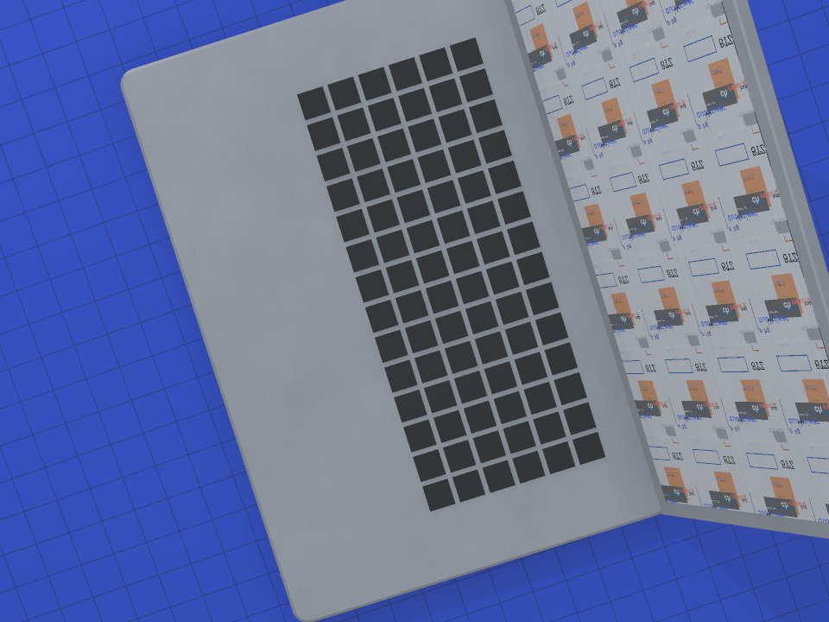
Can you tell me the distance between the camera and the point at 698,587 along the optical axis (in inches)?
37.38

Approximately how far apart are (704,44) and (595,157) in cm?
13.9

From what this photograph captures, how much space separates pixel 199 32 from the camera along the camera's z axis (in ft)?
3.032

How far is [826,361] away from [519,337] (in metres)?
0.231

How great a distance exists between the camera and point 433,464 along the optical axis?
931 mm

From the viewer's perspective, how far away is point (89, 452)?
94.4 centimetres

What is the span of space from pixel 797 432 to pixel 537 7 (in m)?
0.283

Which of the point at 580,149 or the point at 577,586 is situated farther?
the point at 577,586

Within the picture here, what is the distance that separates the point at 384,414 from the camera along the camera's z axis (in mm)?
930

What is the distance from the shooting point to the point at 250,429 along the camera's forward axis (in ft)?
3.053

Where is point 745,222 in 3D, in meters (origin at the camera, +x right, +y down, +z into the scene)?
(0.164, -0.044, 0.760)

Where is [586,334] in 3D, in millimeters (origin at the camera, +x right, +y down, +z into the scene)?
(104, 14, 925)

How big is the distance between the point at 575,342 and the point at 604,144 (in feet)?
0.428

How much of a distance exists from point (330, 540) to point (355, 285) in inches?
6.13

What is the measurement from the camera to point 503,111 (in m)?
0.915

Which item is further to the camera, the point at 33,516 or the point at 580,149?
the point at 33,516

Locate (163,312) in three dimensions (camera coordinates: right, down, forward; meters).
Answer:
(-0.153, 0.001, 0.937)

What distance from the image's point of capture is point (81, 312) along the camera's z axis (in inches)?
36.90

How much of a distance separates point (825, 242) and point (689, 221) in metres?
0.165

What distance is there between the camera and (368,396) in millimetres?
929
